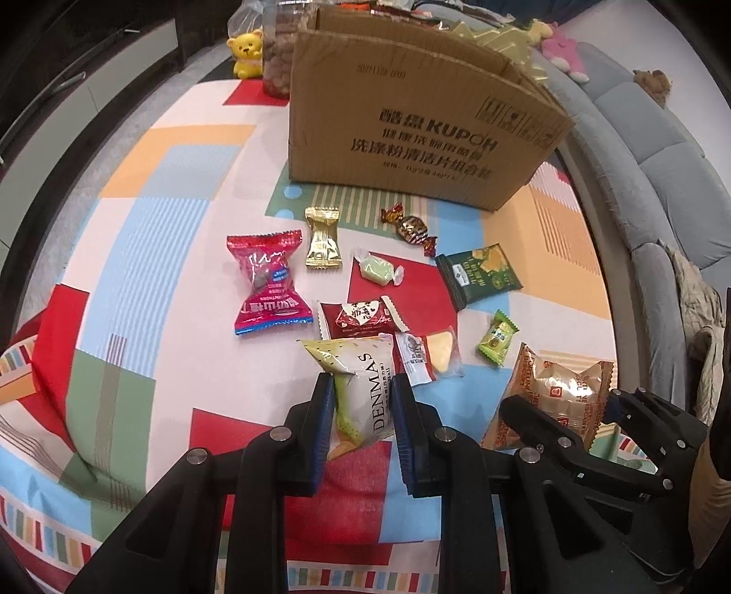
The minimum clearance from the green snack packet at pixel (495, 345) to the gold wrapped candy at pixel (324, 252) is 134 mm.
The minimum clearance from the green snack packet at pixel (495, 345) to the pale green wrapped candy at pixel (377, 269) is 86 mm.
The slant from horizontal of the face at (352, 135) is 87 degrees.
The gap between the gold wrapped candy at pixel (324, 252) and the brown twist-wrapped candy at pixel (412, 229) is 39 mm.
